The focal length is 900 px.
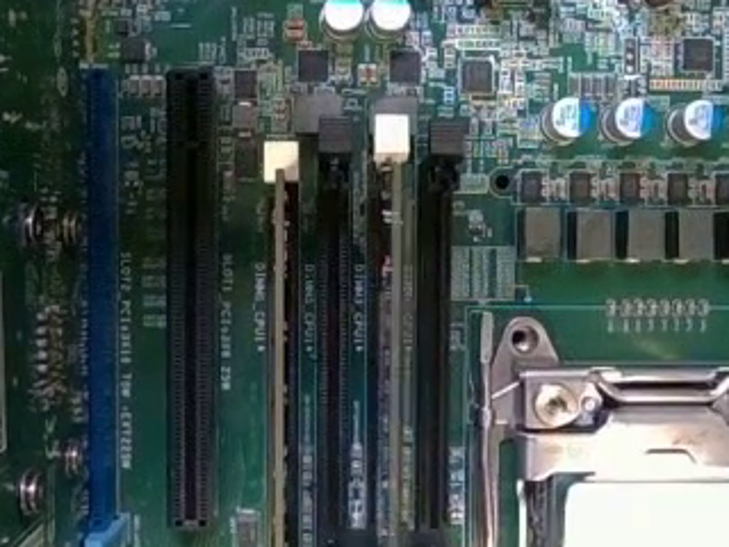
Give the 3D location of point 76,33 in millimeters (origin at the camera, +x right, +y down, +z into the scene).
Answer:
(-53, -44, 162)

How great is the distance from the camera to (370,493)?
0.18m

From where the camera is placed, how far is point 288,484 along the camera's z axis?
0.593ft

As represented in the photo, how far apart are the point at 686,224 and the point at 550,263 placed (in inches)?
1.10

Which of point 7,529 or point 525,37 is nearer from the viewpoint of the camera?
point 7,529

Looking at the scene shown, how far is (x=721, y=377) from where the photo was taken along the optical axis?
0.19 metres

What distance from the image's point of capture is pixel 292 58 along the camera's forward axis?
18.2 centimetres

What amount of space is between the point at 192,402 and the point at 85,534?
3.2 centimetres

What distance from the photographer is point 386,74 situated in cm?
18.4

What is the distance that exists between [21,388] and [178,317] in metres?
0.05

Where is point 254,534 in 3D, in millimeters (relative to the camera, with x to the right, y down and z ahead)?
(-23, 54, 183)

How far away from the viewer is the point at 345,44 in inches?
7.20

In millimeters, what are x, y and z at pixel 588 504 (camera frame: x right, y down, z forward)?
(45, 46, 181)

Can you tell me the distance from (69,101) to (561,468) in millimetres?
118

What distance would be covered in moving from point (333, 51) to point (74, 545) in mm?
108

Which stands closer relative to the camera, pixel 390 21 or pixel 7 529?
pixel 7 529

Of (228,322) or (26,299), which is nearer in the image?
(26,299)

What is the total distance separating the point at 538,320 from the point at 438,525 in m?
0.05

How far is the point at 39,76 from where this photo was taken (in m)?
0.14

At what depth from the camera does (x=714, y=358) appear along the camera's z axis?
18.9 cm

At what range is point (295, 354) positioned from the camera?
17.8cm
